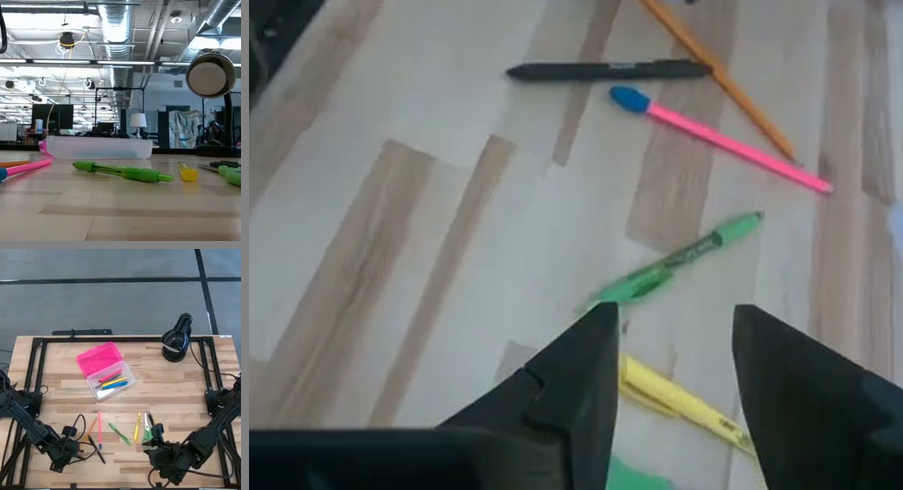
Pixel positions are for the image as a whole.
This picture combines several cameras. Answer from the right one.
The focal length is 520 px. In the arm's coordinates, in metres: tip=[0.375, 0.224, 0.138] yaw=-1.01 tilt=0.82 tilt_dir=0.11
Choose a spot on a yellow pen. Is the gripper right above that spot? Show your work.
Yellow pen: pixel (679, 402)
Going straight down, the gripper lands at: (508, 380)
Offset right in the image ≈ 0.086 m
Offset up in the image ≈ -0.008 m
Image right, in the arm's axes = (cos(yaw), sin(yaw)) = (cos(-1.01), sin(-1.01)) = (0.532, -0.847)
Image up, in the arm's axes = (-sin(yaw), cos(yaw)) = (0.847, 0.532)
Move = offset right · image right + offset up · image up = 0.086 · (0.532, -0.847) + (-0.008) · (0.847, 0.532) = (0.039, -0.077) m
Target = tip + move = (0.375, 0.224) + (0.039, -0.077) = (0.414, 0.147) m
Distance to move = √(0.039² + (-0.077)²) = 0.086 m
Lined up (within 0.02 m)? 0.086 ≥ 0.02, so no
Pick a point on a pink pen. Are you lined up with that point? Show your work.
Pink pen: pixel (722, 137)
Going straight down, the gripper lands at: (508, 380)
Offset right in the image ≈ 0.127 m
Offset up in the image ≈ 0.160 m
Image right, in the arm's axes = (cos(yaw), sin(yaw)) = (cos(-1.01), sin(-1.01)) = (0.532, -0.847)
Image up, in the arm's axes = (-sin(yaw), cos(yaw)) = (0.847, 0.532)
Move = offset right · image right + offset up · image up = 0.127 · (0.532, -0.847) + 0.160 · (0.847, 0.532) = (0.203, -0.022) m
Target = tip + move = (0.375, 0.224) + (0.203, -0.022) = (0.578, 0.202) m
Distance to move = √(0.203² + (-0.022)²) = 0.204 m
Lined up (within 0.02 m)? 0.204 ≥ 0.02, so no
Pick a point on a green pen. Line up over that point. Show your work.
Green pen: pixel (679, 264)
Going straight down, the gripper lands at: (508, 380)
Offset right in the image ≈ 0.091 m
Offset up in the image ≈ 0.067 m
Image right, in the arm's axes = (cos(yaw), sin(yaw)) = (cos(-1.01), sin(-1.01)) = (0.532, -0.847)
Image up, in the arm's axes = (-sin(yaw), cos(yaw)) = (0.847, 0.532)
Move = offset right · image right + offset up · image up = 0.091 · (0.532, -0.847) + 0.067 · (0.847, 0.532) = (0.105, -0.041) m
Target = tip + move = (0.375, 0.224) + (0.105, -0.041) = (0.480, 0.183) m
Distance to move = √(0.105² + (-0.041)²) = 0.113 m
Already lined up (within 0.02 m)? 0.113 ≥ 0.02, so no
